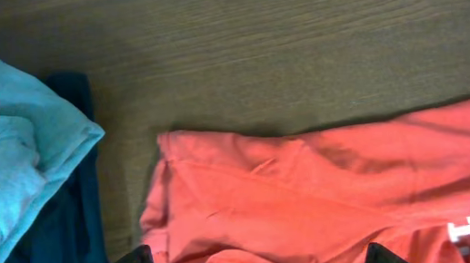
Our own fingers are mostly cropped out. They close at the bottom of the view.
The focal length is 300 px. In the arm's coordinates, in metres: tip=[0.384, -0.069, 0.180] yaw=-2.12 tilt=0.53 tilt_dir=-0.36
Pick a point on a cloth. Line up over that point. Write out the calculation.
Cloth: pixel (270, 208)
Where the gripper would land: (282, 203)
Error right in the picture ≈ -0.012 m
Error up in the picture ≈ -0.005 m
Picture right, in the arm's axes = (cos(yaw), sin(yaw)) = (cos(-2.12), sin(-2.12)) = (-0.522, -0.853)
Picture up, in the arm's axes = (-sin(yaw), cos(yaw)) = (0.853, -0.522)
Move = error right × picture right + error up × picture up = -0.012 × (-0.522, -0.853) + (-0.005) × (0.853, -0.522) = (0.002, 0.013) m
Target = tip + move = (0.384, -0.069) + (0.002, 0.013) = (0.386, -0.056) m
Length of the move = √(0.002² + 0.013²) = 0.013 m
Lined up already (within 0.02 m)? 0.013 < 0.02, so yes
